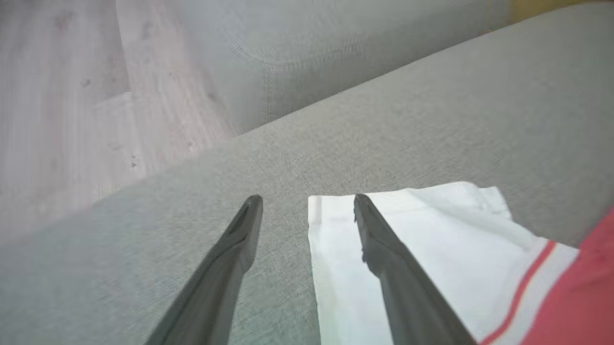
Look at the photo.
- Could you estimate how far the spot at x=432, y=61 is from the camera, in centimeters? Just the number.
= 25.2
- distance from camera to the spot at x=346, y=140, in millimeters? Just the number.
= 200
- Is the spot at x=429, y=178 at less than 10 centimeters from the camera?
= Nope.
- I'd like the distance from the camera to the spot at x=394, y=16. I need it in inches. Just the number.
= 13.6
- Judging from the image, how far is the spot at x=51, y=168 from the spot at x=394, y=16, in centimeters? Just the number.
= 97.5
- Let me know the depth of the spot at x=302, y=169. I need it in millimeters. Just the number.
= 187
